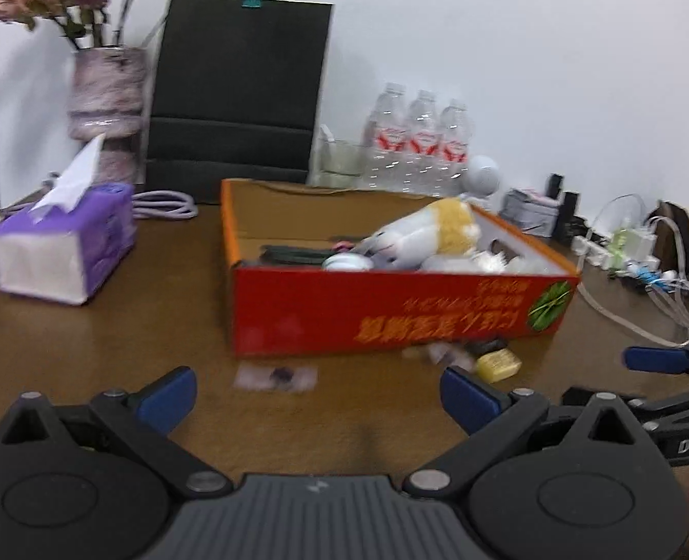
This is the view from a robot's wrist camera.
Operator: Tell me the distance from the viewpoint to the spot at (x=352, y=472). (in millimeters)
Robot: 188 mm.
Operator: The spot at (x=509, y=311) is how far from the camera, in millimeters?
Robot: 314 mm.
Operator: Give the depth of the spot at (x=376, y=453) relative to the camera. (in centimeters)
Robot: 20.2 cm.
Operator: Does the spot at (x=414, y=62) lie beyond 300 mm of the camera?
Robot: Yes.
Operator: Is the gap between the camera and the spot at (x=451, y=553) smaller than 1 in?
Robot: No.
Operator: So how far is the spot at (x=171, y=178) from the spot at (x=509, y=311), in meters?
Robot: 0.481 m.
